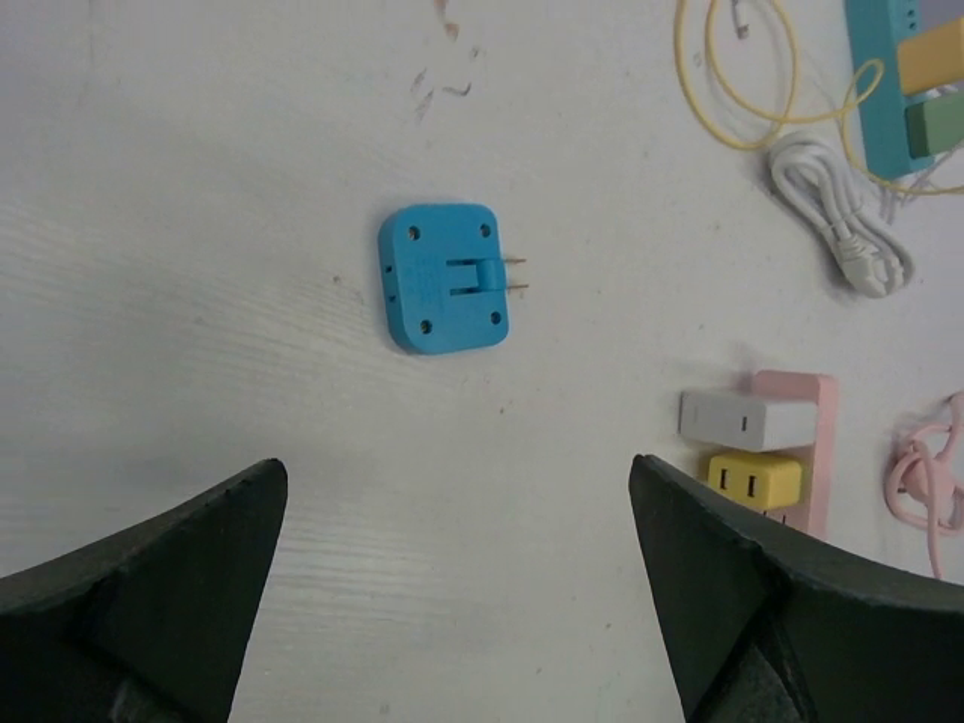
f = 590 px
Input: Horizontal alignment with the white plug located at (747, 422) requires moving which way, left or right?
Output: Right, that's it.
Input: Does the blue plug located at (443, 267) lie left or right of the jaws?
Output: left
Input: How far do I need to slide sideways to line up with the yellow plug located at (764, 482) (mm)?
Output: Something like 160 millimetres to the right.
